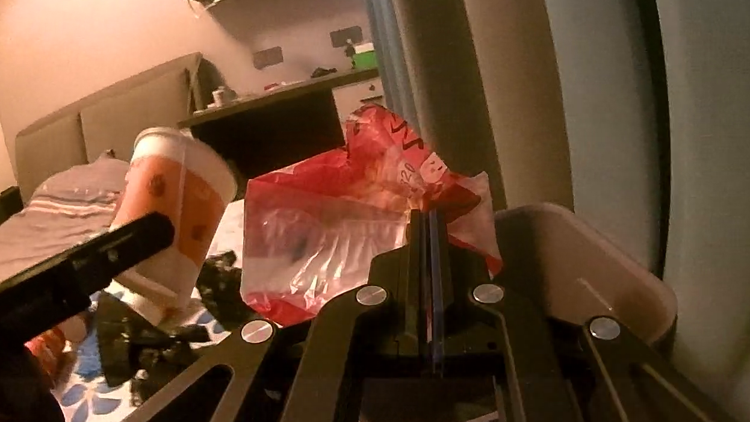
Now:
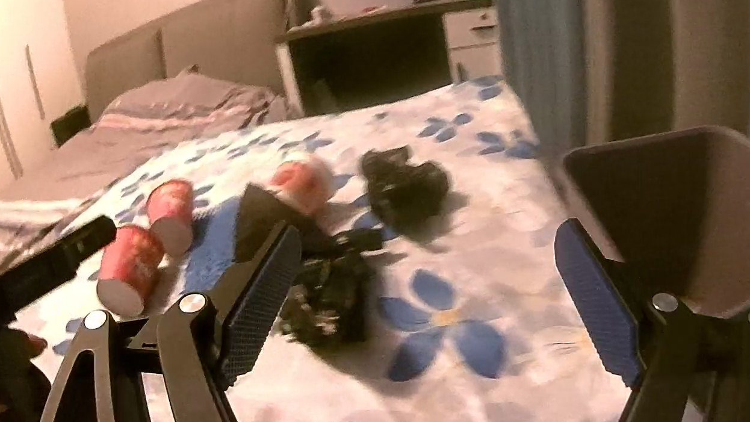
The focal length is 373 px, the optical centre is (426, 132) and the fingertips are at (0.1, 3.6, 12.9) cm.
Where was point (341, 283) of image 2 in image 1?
[163, 370]
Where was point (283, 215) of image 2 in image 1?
[126, 313]
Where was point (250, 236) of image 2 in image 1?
[106, 329]
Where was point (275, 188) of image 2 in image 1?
[122, 289]
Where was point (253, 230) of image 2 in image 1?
[108, 326]
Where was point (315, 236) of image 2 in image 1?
[151, 332]
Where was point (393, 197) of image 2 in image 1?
[215, 298]
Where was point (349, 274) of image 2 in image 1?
[173, 363]
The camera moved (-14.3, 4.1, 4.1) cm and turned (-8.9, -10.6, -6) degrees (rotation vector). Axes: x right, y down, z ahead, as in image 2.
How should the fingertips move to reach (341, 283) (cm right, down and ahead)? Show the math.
In image 1: (163, 370)
Lens distortion: too large to triangulate
Depth by eye: about 23.9 cm
Right of the camera: about -5.9 cm
Down from the camera: about 10.5 cm
From the fingertips = (right, down, depth) - fingertips = (-5.9, 10.5, 23.9) - (0.1, 3.6, 12.9) = (-6.0, 6.9, 11.0) cm
Between the fingers? no
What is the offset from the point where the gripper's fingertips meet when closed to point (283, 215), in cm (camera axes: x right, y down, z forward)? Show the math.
In image 1: (126, 313)
Lens distortion: too large to triangulate
Depth by eye: about 26.6 cm
Right of the camera: about -10.9 cm
Down from the camera: about 6.4 cm
From the fingertips = (right, down, depth) - fingertips = (-10.9, 6.4, 26.6) - (0.1, 3.6, 12.9) = (-11.0, 2.8, 13.7) cm
Between the fingers? no
